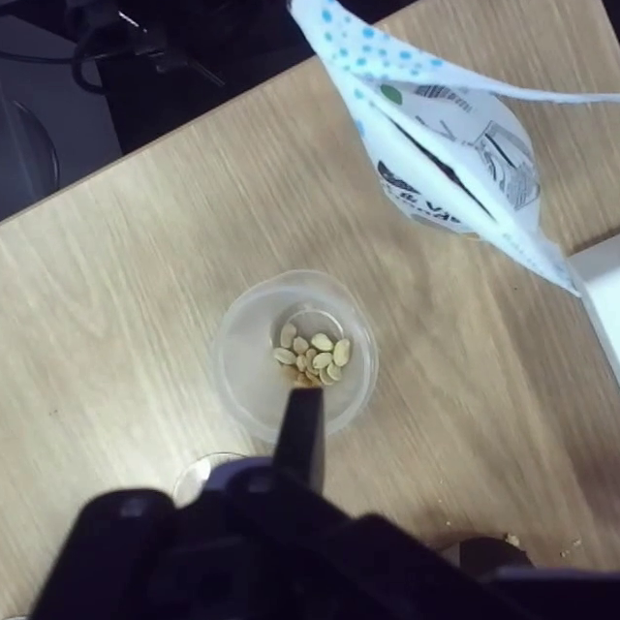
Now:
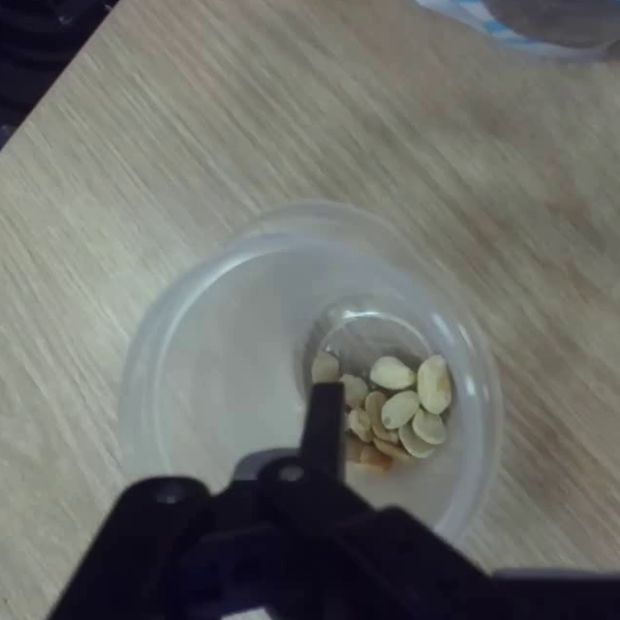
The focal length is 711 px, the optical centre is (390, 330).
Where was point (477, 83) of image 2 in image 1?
[397, 220]
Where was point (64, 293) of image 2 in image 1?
[144, 251]
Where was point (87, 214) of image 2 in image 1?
[171, 213]
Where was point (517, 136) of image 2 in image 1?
[409, 249]
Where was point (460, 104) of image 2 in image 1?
[387, 226]
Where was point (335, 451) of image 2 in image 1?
on the gripper
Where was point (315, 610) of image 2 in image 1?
on the gripper
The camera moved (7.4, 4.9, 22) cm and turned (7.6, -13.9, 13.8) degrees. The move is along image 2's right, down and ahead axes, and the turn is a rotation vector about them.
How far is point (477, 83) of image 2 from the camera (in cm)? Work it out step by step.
In image 1: (397, 220)
Lens distortion: small
Corrected for the turn = (397, 220) rotated by (-7.6, 13.9, -13.8) degrees = (555, 293)
Disparity in y = 293 - 83 = 210 px
Pixels from centre = 293 - 330 = -37 px
Depth = (focal length · move down - pixels from centre · move ahead) / disparity = (711 · 4.9 - (-37) · 22) / 210 = (3483.9 - (-814)) / 210 = 4297.9 / 210 = 20.5 cm
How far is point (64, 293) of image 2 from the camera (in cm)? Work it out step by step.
In image 1: (144, 251)
Lens distortion: small
Corrected for the turn = (144, 251) rotated by (-7.6, 13.9, -13.8) degrees = (324, 384)
Disparity in x = 324 - 64 = 260 px
Pixels from centre = 324 - 390 = -66 px
Depth = (focal length · move right - pixels from centre · move ahead) / disparity = (711 · 7.4 - (-66) · 22) / 260 = (5261.4 - (-1452)) / 260 = 6713.4 / 260 = 25.8 cm
